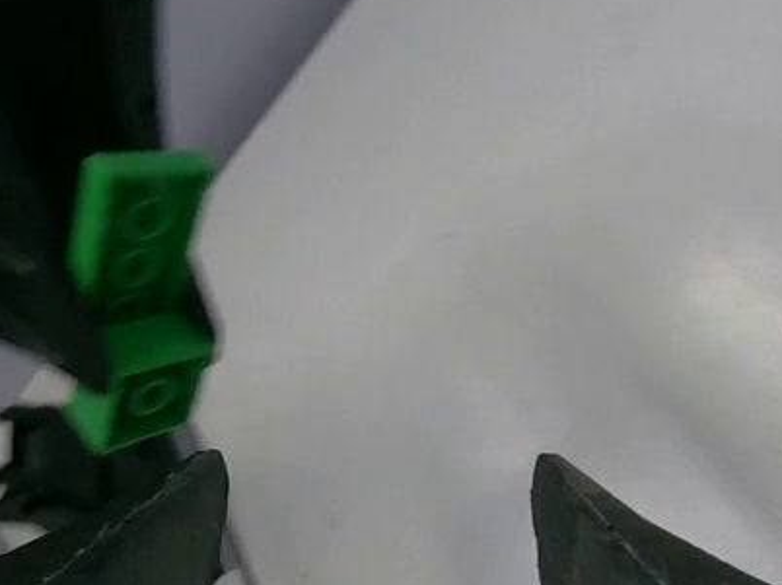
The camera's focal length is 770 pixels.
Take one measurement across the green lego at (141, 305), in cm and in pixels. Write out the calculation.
True span ~ 8.2 cm
Opposite edges: (138, 441), (145, 151)
Span in pixels = sqrt((145 - 138)**2 + (441 - 151)**2) = 290 px
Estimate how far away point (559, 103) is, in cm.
50.5
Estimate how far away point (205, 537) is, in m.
0.136
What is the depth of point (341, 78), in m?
0.677
